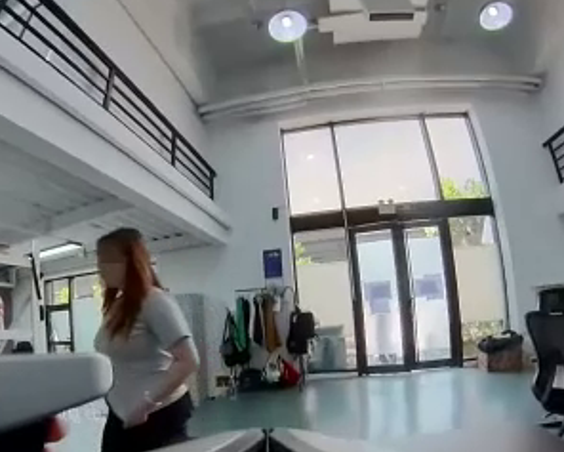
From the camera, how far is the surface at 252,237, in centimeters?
474.0 centimeters.

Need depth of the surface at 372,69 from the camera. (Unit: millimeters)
Roughly 4989 millimeters from the viewpoint.

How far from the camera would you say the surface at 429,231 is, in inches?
Somewhere near 183.8 inches.

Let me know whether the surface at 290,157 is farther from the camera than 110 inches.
yes

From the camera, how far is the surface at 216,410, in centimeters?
That's 304.1 centimeters.

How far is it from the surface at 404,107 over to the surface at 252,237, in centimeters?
They're about 360.4 centimeters apart.

